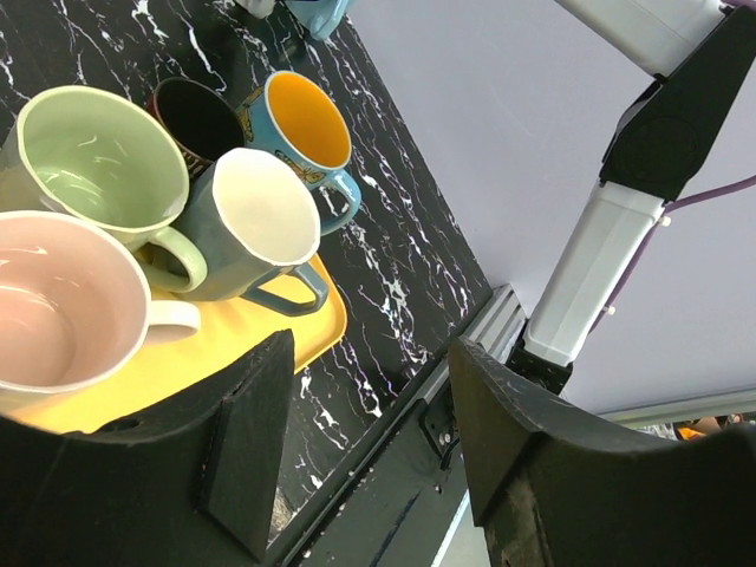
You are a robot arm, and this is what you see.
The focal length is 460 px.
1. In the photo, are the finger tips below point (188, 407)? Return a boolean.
False
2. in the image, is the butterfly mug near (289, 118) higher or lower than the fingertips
Higher
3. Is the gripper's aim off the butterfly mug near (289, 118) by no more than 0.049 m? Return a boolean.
False
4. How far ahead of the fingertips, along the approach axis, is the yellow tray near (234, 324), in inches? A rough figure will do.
5
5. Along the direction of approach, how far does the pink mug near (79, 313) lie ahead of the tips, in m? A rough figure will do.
0.08
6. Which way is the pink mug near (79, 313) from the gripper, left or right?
left
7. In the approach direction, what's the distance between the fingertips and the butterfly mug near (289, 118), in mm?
283
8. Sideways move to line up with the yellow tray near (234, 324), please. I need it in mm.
left 118
